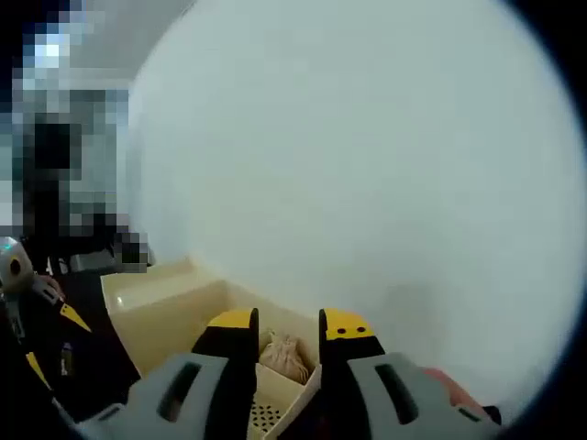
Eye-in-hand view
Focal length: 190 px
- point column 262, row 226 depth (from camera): 0.264 metres
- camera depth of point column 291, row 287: 0.246 metres
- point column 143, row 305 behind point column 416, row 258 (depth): 0.030 metres
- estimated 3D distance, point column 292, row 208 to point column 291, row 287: 0.104 metres
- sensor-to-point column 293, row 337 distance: 0.221 metres
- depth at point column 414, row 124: 0.146 metres
